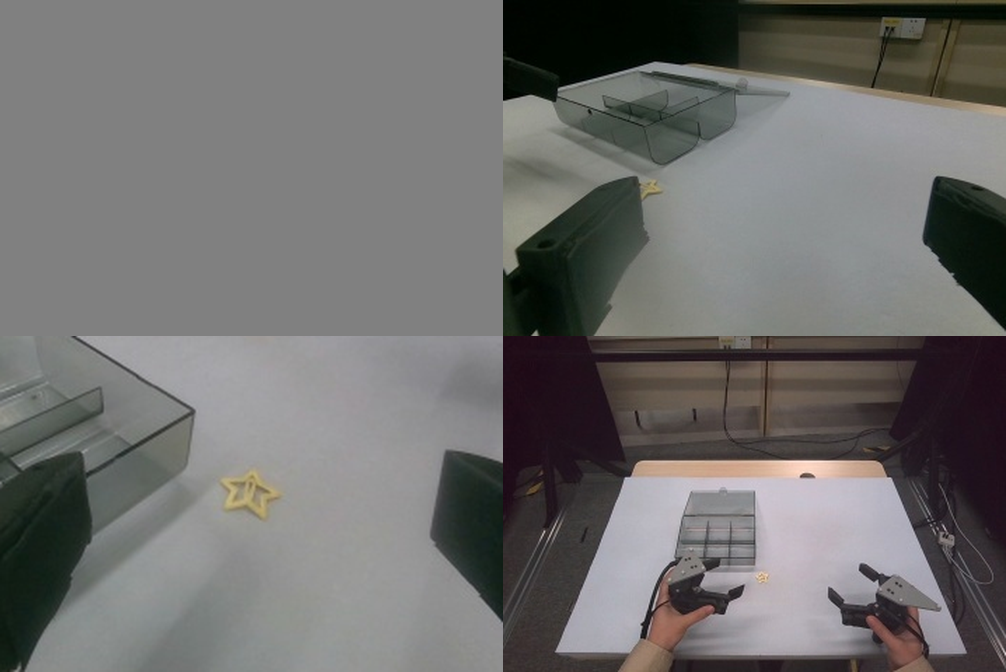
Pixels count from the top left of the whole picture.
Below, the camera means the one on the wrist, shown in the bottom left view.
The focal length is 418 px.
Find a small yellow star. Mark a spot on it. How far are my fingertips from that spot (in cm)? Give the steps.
Where the fingertips would meet: pixel (256, 473), depth: about 11.4 cm
Small yellow star: pixel (250, 494), depth: about 20.3 cm
Ahead = object depth - fingertip depth = 20.3 - 11.4 = 8.9 cm
Right of the fingertips: about 0.5 cm
Down from the fingertips: about 1.6 cm
Total distance = sqrt(ahead^2 + right^2 + down^2) = sqrt(8.9^2 + 0.5^2 + 1.6^2) = 9.1 cm
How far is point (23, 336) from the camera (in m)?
0.228
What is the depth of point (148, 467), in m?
0.170
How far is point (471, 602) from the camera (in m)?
0.177
